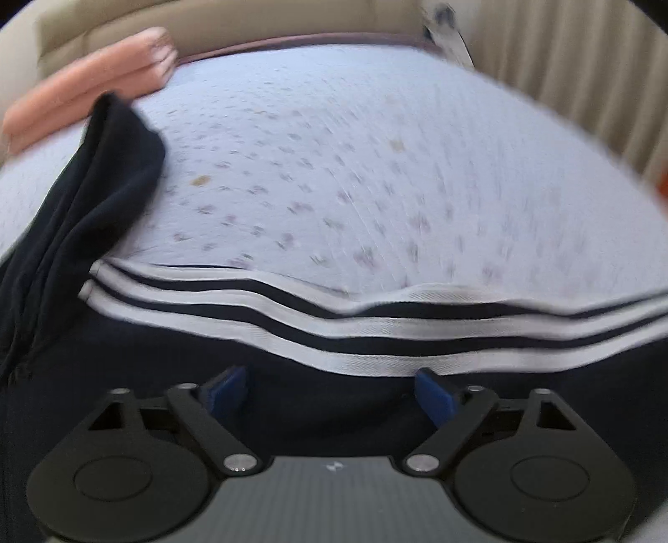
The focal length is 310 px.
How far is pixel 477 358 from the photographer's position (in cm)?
15.3

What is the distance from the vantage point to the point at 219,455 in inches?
2.48

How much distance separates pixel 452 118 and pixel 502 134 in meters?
0.09

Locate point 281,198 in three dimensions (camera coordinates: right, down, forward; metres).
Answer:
(-0.048, -0.084, 0.252)

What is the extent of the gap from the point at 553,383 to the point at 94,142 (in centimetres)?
48.6

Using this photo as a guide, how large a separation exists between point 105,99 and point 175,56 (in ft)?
3.58

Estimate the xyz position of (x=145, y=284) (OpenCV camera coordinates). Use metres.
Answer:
(-0.133, -0.009, 0.187)

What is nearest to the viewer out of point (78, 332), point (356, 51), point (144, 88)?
point (78, 332)

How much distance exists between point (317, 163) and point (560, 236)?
0.812 feet

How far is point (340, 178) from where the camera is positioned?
0.901ft

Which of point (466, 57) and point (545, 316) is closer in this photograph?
point (545, 316)

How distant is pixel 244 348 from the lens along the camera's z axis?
0.492ft

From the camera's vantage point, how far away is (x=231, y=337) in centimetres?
15.4

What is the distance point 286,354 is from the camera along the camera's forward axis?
0.15 metres

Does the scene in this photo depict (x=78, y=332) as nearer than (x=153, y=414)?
No

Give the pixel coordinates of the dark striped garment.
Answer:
(326, 334)

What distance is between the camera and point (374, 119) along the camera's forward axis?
0.38 metres

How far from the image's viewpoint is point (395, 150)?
12.56 inches
